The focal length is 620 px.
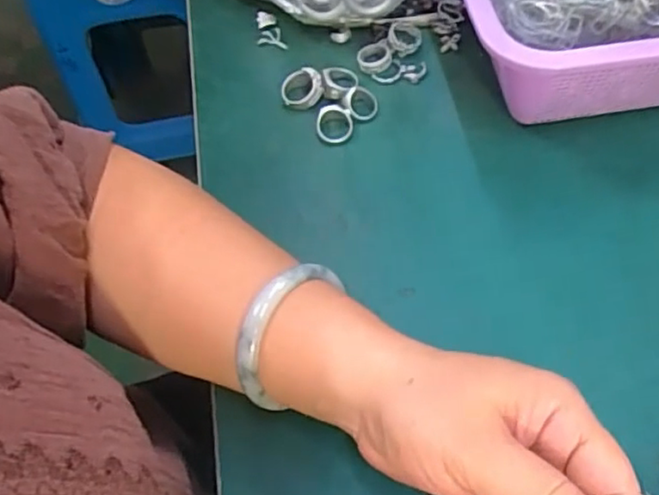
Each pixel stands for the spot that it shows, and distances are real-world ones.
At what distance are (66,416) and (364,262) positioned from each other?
18.6 centimetres

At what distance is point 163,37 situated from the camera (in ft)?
4.567

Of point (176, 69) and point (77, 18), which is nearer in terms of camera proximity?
point (77, 18)

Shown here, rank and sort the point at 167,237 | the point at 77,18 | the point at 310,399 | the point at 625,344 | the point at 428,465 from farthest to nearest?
the point at 77,18
the point at 625,344
the point at 167,237
the point at 310,399
the point at 428,465

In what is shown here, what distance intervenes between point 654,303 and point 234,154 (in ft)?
0.866

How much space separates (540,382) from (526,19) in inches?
8.92

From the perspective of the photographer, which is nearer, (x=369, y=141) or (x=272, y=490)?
(x=272, y=490)

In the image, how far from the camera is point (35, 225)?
0.258 metres

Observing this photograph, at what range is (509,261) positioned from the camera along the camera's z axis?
13.65 inches

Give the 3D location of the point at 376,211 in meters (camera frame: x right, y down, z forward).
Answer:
(0.029, -0.022, 0.367)

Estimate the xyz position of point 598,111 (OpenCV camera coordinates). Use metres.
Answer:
(0.171, -0.086, 0.378)

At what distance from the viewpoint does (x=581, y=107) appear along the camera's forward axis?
37.0 cm

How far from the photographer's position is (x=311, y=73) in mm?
409

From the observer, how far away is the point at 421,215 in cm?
36.4

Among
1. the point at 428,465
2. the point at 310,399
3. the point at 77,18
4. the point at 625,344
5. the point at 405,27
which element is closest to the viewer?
the point at 428,465

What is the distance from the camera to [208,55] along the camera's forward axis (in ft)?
1.479

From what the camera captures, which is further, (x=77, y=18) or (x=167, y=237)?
(x=77, y=18)

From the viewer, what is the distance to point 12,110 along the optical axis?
0.885 feet

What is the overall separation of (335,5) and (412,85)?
3.01 inches

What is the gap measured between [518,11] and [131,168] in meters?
0.231

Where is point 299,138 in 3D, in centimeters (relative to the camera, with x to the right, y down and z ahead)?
(-1.8, -7.0, 39.8)

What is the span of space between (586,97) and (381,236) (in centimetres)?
14.6

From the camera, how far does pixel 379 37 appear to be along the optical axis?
435 mm
